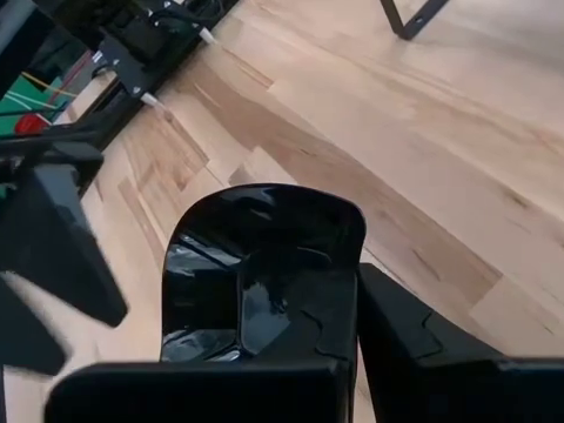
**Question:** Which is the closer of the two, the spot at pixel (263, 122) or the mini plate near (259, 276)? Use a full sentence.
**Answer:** Measured from the camera, the closer of the spot at pixel (263, 122) and the mini plate near (259, 276) is the mini plate near (259, 276).

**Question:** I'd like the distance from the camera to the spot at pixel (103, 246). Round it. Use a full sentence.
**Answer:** The picture puts the spot at pixel (103, 246) at a depth of 0.43 m.

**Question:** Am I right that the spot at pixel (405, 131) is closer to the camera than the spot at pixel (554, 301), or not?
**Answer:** no

